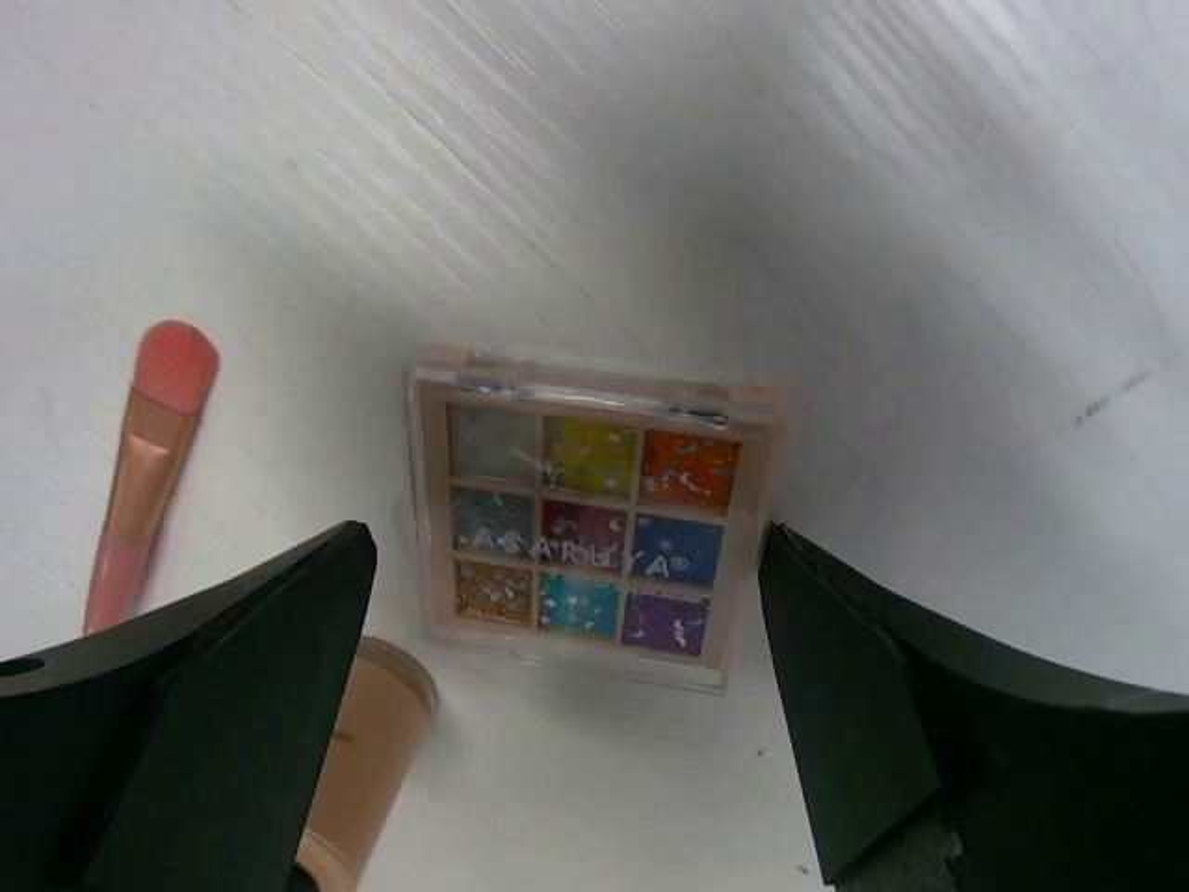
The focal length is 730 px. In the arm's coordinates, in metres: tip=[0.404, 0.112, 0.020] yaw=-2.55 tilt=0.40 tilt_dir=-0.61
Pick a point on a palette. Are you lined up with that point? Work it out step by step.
Palette: at (591, 502)
Where the gripper would land: (570, 520)
Error right in the picture ≈ 0.005 m
Error up in the picture ≈ 0.005 m
Picture right, in the arm's axes = (cos(yaw), sin(yaw)) = (cos(-2.55), sin(-2.55)) = (-0.830, -0.558)
Picture up, in the arm's axes = (-sin(yaw), cos(yaw)) = (0.558, -0.830)
Move = error right * picture right + error up * picture up = 0.005 * (-0.830, -0.558) + 0.005 * (0.558, -0.830) = (-0.001, -0.007) m
Goal = tip + move = (0.404, 0.112) + (-0.001, -0.007) = (0.403, 0.105) m
Length of the move = sqrt((-0.001)^2 + (-0.007)^2) = 0.007 m
Lined up (within 0.02 m)? 0.007 < 0.02, so yes
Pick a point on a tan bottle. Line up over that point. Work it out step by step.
Tan bottle: at (391, 697)
Where the gripper would land: (570, 520)
Error right in the picture ≈ -0.044 m
Error up in the picture ≈ -0.051 m
Picture right, in the arm's axes = (cos(yaw), sin(yaw)) = (cos(-2.55), sin(-2.55)) = (-0.830, -0.558)
Picture up, in the arm's axes = (-sin(yaw), cos(yaw)) = (0.558, -0.830)
Move = error right * picture right + error up * picture up = -0.044 * (-0.830, -0.558) + (-0.051) * (0.558, -0.830) = (0.008, 0.067) m
Goal = tip + move = (0.404, 0.112) + (0.008, 0.067) = (0.412, 0.179) m
Length of the move = sqrt(0.008^2 + 0.067^2) = 0.067 m
Lined up to begin with (within 0.02 m)? 0.067 >= 0.02, so no
